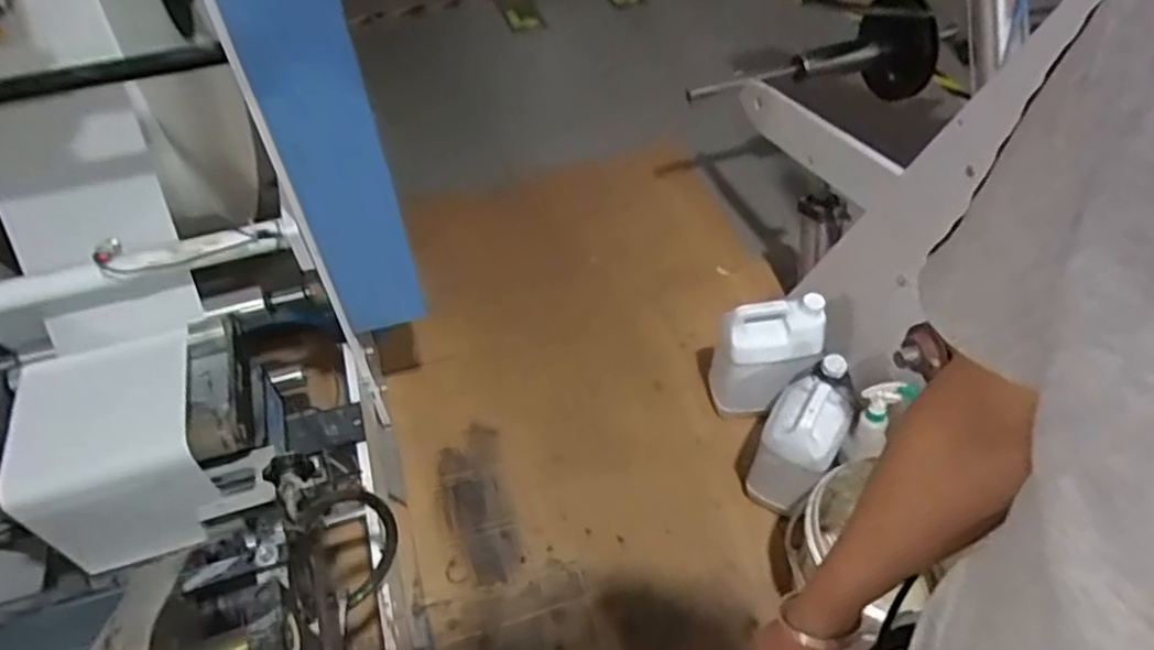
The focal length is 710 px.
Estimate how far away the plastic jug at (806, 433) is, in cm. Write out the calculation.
Endpoints: (842, 357), (764, 507)
Physical size ≈ 31.0 cm
Apparent size = √((842 − 764)² + (507 − 357)²) = 169 px
Distance from the camera = focal length × physical size ÷ apparent size = 710 × 31.0 ÷ 169 = 130.2 cm
